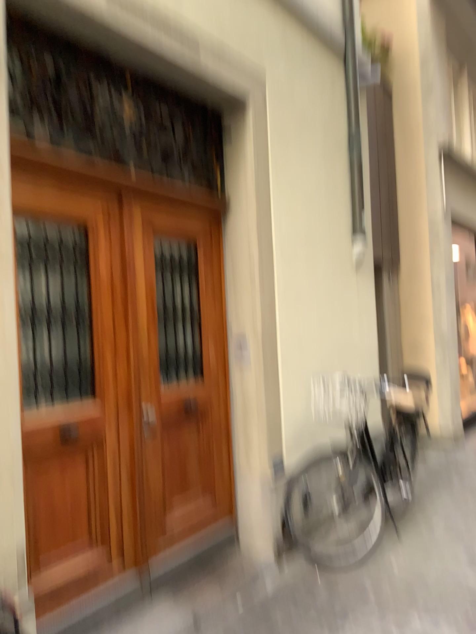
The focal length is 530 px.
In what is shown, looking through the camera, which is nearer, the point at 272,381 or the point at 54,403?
the point at 54,403

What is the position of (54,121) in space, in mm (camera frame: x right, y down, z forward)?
(-832, -875, 2393)

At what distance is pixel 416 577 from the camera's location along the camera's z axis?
9.77 feet

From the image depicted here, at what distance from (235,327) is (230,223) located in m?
0.65

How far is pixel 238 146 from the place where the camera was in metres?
3.29

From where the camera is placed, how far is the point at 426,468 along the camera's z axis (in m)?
5.00

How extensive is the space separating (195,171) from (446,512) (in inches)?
120

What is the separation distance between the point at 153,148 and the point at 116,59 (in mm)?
508

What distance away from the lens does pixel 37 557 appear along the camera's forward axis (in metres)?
2.29

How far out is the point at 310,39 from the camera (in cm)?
400

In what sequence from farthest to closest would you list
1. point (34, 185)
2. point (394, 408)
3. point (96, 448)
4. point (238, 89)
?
point (394, 408) → point (238, 89) → point (96, 448) → point (34, 185)

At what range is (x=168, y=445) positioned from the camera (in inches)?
119

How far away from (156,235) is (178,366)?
780 millimetres

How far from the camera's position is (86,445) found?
8.37ft

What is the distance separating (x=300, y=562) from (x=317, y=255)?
6.81 feet

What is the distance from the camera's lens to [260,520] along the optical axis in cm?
333

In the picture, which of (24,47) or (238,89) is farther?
(238,89)

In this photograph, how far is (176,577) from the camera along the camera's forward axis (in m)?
2.87

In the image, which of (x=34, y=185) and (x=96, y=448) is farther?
(x=96, y=448)

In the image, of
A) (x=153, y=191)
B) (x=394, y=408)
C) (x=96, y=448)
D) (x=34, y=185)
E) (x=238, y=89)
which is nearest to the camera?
(x=34, y=185)

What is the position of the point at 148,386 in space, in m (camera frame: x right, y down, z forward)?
(-0.48, 0.38, 2.81)

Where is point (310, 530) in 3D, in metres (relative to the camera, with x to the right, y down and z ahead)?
(0.44, 1.34, 3.30)

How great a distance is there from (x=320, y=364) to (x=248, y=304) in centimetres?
95
